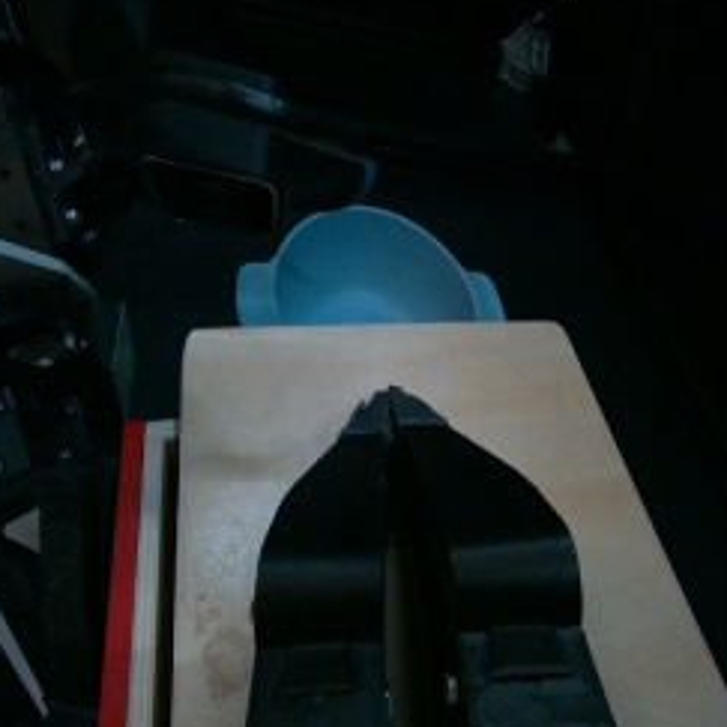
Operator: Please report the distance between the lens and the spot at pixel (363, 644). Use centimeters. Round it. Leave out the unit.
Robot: 7
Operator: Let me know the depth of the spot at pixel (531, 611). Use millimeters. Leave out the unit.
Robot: 71
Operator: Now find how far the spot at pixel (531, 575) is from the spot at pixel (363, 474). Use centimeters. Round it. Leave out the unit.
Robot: 4
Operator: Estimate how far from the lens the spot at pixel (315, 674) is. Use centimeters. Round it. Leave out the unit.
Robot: 7
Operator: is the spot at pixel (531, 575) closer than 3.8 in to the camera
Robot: yes
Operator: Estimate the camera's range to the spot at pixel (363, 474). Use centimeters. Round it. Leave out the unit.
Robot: 10
